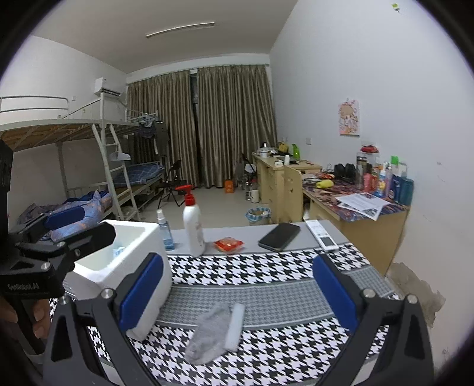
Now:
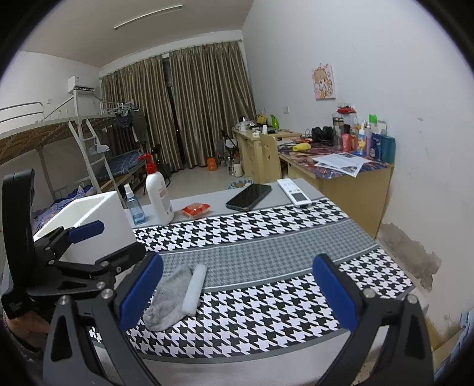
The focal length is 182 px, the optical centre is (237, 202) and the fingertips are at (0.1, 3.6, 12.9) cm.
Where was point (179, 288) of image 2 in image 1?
[220, 326]
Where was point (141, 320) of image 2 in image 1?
[179, 352]
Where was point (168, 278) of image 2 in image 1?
[208, 316]
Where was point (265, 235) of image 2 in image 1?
[297, 278]
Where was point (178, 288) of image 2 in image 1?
[218, 325]
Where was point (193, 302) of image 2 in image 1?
[234, 339]
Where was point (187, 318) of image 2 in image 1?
[228, 353]
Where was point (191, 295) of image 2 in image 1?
[233, 333]
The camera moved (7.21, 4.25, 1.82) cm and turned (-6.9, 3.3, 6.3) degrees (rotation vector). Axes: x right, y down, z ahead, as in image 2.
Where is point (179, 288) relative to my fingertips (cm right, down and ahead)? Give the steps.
In image 1: (220, 326)
Lens distortion: too large to triangulate
Depth ~ 26.5 cm
Right of the camera ~ -9.5 cm
Down from the camera ~ 14.1 cm
Offset = (right, down, depth) - fingertips = (-9.5, 14.1, 26.5) - (0.1, 3.6, 12.9) = (-9.6, 10.5, 13.6) cm
Between the fingers? no
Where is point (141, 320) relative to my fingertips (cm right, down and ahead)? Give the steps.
In image 1: (179, 352)
Lens distortion: too large to triangulate
Depth ~ 21.8 cm
Right of the camera ~ -15.5 cm
Down from the camera ~ 19.2 cm
Offset = (right, down, depth) - fingertips = (-15.5, 19.2, 21.8) - (0.1, 3.6, 12.9) = (-15.6, 15.6, 8.9) cm
Between the fingers? no
